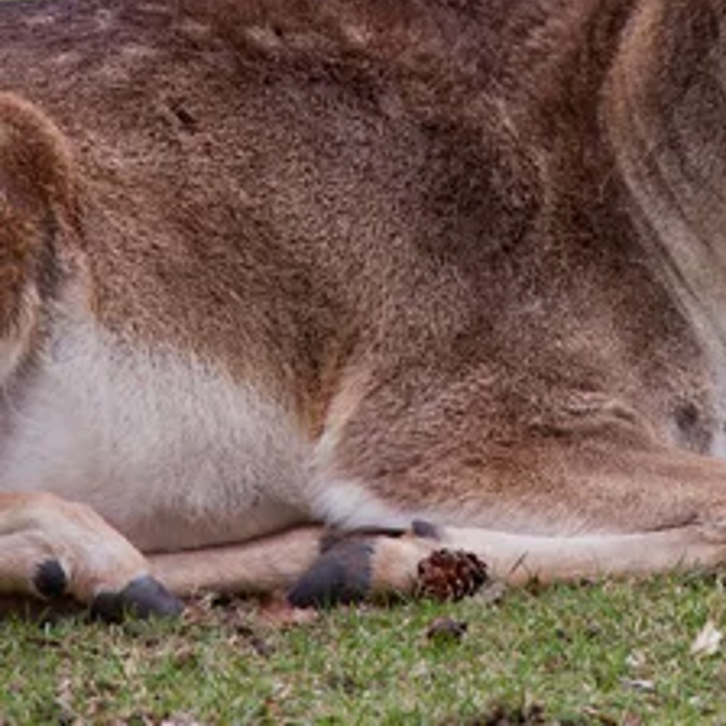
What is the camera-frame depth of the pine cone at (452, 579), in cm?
1290.6
